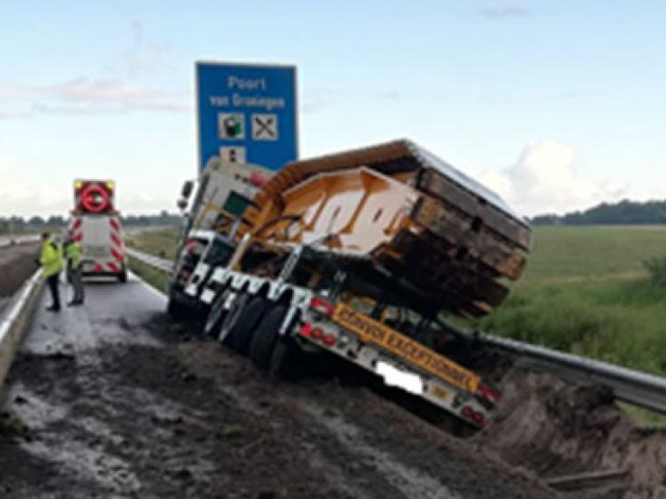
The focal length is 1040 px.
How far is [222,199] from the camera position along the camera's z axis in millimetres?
16920

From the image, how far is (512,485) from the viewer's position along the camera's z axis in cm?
659

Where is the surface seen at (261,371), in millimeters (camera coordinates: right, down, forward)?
(-760, 1303, 11118)

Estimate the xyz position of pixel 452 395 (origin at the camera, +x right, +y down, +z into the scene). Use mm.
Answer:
(1026, 1254, 8940)

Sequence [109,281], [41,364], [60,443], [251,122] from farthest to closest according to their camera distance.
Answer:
[109,281] → [251,122] → [41,364] → [60,443]

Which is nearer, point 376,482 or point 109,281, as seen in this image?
point 376,482

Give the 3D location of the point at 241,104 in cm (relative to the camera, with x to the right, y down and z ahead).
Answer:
(-175, -277, 1983)

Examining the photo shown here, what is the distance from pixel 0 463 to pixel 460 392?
386cm

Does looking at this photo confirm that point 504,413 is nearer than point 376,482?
No

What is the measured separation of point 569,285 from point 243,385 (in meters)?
12.8

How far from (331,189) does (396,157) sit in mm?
2136

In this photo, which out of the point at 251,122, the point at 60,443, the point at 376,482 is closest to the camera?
the point at 376,482

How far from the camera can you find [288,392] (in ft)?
32.4

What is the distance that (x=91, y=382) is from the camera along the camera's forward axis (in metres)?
11.0

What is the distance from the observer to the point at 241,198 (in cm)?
1663

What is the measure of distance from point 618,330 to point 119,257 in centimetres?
2032

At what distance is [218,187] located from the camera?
1698cm

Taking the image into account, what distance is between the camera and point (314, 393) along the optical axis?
9.82 meters

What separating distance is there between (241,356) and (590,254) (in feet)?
111

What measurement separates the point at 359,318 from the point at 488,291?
5.52 ft

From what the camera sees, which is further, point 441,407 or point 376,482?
point 441,407

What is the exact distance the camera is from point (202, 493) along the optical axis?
634 cm

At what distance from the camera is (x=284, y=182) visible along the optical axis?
14.9 m
